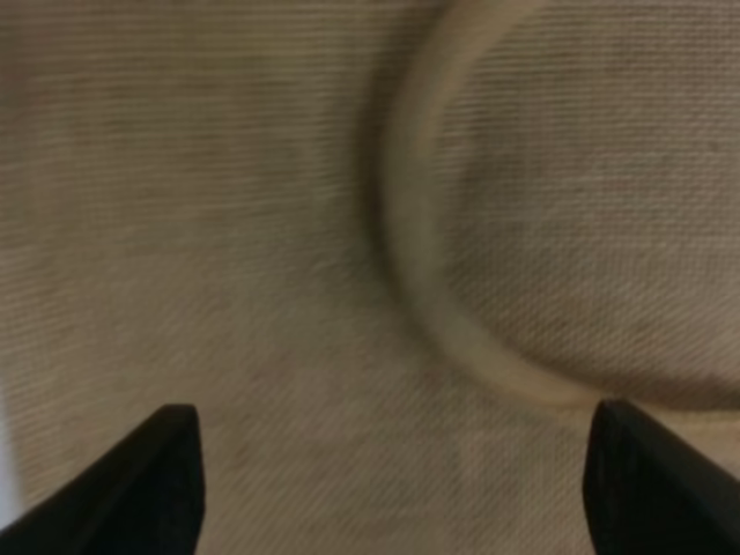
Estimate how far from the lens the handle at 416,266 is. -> 20 cm
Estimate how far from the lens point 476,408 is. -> 21 cm
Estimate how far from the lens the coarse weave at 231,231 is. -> 19 cm
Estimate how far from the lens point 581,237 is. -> 20 cm
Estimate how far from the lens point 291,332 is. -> 20 cm
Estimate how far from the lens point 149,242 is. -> 19 cm
